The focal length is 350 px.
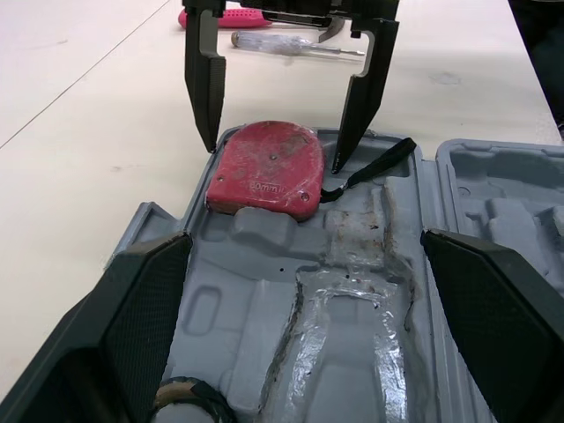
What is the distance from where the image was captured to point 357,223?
0.182 meters

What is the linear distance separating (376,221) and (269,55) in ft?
0.789

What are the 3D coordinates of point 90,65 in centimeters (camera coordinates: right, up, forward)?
(-21.2, 16.8, 37.7)

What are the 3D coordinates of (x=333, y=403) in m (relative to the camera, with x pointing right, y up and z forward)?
(0.020, -0.069, 0.127)

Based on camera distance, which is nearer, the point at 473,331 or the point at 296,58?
the point at 473,331

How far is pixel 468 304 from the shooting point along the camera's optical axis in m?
0.078

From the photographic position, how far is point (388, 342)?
0.140m

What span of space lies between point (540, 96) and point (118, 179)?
1.052ft

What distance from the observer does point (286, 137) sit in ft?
0.662

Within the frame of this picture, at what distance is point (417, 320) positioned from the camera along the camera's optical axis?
0.467 ft

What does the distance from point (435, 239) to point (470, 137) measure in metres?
0.172

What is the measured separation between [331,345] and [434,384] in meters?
0.040

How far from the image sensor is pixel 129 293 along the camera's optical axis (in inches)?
2.48

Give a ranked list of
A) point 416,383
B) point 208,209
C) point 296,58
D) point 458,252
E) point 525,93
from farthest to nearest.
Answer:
point 296,58
point 525,93
point 208,209
point 416,383
point 458,252

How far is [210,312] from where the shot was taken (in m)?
0.155

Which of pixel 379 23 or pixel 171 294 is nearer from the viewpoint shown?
pixel 171 294

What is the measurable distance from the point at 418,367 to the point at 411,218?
72 mm

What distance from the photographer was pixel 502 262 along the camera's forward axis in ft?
0.229

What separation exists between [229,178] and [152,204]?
4.3 cm

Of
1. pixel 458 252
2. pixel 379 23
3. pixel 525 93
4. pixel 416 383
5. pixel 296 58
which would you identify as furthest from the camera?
pixel 296 58

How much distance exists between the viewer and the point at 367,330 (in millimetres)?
144

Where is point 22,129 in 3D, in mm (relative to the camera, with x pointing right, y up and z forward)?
(-228, 77, 300)

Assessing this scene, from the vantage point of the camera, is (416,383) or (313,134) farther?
(313,134)
